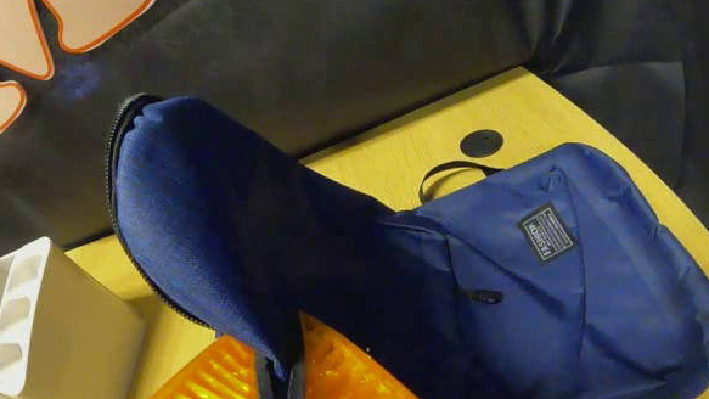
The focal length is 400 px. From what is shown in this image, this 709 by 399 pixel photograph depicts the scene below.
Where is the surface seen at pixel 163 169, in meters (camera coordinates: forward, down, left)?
(0.110, -0.010, 0.059)

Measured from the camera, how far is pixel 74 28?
324mm

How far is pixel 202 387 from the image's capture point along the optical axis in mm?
91

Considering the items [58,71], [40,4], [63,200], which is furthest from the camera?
[63,200]

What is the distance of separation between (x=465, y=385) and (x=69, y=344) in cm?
37.6

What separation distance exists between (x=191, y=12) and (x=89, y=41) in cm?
13.4

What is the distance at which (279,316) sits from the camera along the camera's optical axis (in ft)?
0.406

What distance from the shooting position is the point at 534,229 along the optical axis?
29.4cm

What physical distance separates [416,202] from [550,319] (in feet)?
0.722

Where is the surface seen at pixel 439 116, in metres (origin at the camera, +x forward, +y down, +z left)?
(0.527, -0.129, -0.122)

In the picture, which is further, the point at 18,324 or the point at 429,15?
the point at 429,15

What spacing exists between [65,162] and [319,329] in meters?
0.541

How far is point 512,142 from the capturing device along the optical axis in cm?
43.8

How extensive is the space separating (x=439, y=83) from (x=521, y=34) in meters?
0.150

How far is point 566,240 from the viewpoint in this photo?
0.276m

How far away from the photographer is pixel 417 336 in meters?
0.259

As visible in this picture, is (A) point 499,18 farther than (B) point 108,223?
No

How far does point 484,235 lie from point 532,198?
0.055m

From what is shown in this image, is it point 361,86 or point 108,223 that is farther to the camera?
point 108,223

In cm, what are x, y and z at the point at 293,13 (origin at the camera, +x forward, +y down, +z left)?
(39.0, -23.7, 6.2)

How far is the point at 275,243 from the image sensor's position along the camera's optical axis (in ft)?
0.492

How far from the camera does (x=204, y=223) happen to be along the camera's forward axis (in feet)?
0.372

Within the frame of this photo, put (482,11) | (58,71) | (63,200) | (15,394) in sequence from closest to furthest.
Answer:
(15,394)
(58,71)
(482,11)
(63,200)
